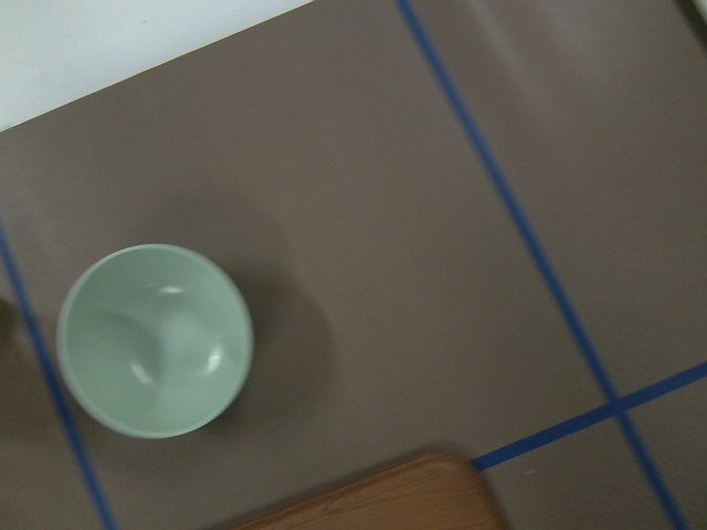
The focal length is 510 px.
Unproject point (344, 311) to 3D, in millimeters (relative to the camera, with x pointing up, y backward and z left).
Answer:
(-35, -405, 8)

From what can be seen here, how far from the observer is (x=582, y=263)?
404 mm

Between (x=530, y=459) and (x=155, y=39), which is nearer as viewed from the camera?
(x=530, y=459)

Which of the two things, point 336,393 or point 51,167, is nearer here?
point 336,393

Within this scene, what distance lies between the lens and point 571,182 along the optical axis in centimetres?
41.7

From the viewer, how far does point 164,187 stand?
0.430 metres

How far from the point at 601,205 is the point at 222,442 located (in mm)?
352

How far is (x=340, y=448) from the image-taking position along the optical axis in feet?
1.271

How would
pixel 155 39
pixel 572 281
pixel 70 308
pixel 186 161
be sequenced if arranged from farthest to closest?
pixel 155 39 → pixel 186 161 → pixel 572 281 → pixel 70 308

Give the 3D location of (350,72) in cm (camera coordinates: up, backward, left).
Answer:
(16.8, -44.0, 0.3)

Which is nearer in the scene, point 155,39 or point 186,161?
point 186,161

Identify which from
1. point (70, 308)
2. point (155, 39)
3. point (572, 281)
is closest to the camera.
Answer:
point (70, 308)

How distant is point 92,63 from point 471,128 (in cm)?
35.9

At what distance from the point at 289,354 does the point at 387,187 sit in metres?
0.155

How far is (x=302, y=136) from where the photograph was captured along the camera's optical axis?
431 mm

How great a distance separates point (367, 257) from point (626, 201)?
0.214 meters

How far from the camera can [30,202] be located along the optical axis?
436mm

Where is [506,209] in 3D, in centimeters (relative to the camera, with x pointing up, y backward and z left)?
(4.7, -41.4, -12.3)

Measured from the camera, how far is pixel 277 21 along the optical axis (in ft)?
1.497

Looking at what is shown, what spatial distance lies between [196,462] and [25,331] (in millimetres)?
178

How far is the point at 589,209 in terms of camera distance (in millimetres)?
413

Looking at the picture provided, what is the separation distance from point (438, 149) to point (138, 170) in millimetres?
252

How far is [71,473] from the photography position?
0.398 meters
